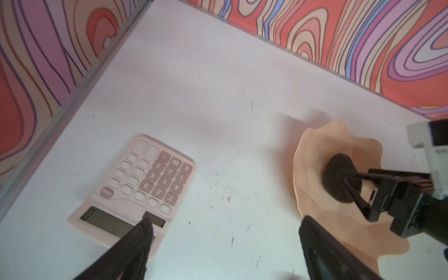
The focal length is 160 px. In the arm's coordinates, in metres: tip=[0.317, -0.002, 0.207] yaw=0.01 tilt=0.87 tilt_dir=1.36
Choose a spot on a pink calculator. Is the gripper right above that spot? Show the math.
Pink calculator: pixel (135, 189)
Going straight down, the gripper lands at: (195, 212)
Error right in the image ≈ -0.096 m
Error up in the image ≈ 0.033 m
Image right, in the arm's axes = (cos(yaw), sin(yaw)) = (cos(0.01), sin(0.01)) = (1.000, 0.010)
Image up, in the arm's axes = (-sin(yaw), cos(yaw)) = (-0.010, 1.000)
Move = error right × image right + error up × image up = -0.096 × (1.000, 0.010) + 0.033 × (-0.010, 1.000) = (-0.096, 0.032) m
New position = tip + move = (0.317, -0.002) + (-0.096, 0.032) = (0.221, 0.030) m
Length of the move = √((-0.096)² + 0.032²) = 0.101 m
Lined up (within 0.02 m)? 0.101 ≥ 0.02, so no
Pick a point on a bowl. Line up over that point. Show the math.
Bowl: pixel (313, 150)
Going straight down, the gripper lands at: (195, 212)
Error right in the image ≈ 0.244 m
Error up in the image ≈ 0.113 m
Image right, in the arm's axes = (cos(yaw), sin(yaw)) = (cos(0.01), sin(0.01)) = (1.000, 0.010)
Image up, in the arm's axes = (-sin(yaw), cos(yaw)) = (-0.010, 1.000)
Move = error right × image right + error up × image up = 0.244 × (1.000, 0.010) + 0.113 × (-0.010, 1.000) = (0.243, 0.115) m
New position = tip + move = (0.317, -0.002) + (0.243, 0.115) = (0.560, 0.113) m
Length of the move = √(0.243² + 0.115²) = 0.269 m
Already lined up (within 0.02 m)? 0.269 ≥ 0.02, so no
